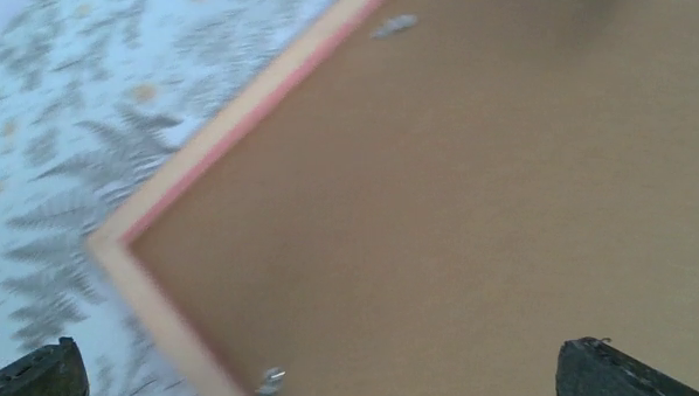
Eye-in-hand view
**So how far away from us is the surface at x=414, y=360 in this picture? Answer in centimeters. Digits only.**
22

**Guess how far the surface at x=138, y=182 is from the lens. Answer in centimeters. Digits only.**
28

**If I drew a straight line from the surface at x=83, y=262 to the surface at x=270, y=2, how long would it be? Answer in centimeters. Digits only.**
19

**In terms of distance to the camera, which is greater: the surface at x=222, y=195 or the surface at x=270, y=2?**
surface at x=270, y=2

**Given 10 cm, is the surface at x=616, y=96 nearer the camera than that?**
no

